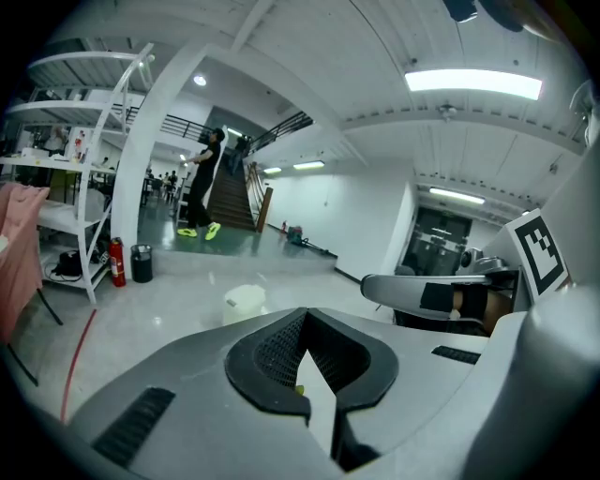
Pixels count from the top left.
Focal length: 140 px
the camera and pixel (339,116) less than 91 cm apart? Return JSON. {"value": false}
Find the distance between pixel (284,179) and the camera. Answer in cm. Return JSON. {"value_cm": 540.0}
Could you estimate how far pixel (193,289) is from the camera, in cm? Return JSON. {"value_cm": 121.9}
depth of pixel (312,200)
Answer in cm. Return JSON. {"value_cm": 417.9}
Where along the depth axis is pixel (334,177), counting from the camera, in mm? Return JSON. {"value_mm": 3664}
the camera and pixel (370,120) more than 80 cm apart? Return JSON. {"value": true}
